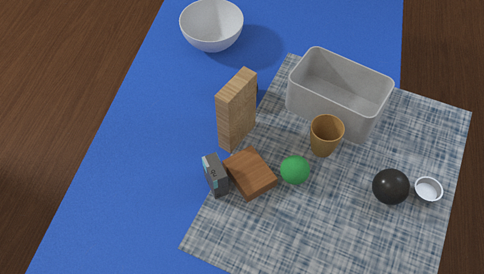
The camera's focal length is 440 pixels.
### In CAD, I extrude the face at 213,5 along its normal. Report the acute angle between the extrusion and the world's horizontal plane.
16 deg

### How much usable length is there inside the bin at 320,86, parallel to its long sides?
187 millimetres

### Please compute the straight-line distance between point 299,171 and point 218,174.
151 millimetres

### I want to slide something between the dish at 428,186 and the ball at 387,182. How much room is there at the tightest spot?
18 millimetres

